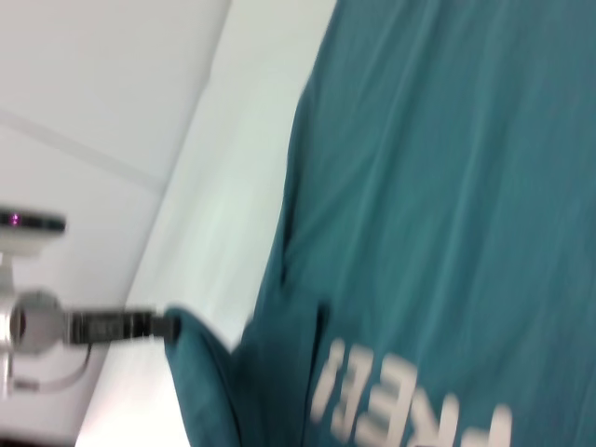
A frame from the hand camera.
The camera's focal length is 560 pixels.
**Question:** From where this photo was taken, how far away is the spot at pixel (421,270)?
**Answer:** Close to 37.6 cm.

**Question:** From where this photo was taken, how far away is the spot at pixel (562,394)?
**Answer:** Close to 27.0 cm.

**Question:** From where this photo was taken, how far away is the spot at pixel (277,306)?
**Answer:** Close to 49.6 cm.

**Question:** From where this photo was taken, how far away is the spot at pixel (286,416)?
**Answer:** Close to 42.8 cm.

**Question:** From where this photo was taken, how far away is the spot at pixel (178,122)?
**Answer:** Close to 94.5 cm.

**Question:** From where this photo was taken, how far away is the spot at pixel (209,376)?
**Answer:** Close to 42.5 cm.

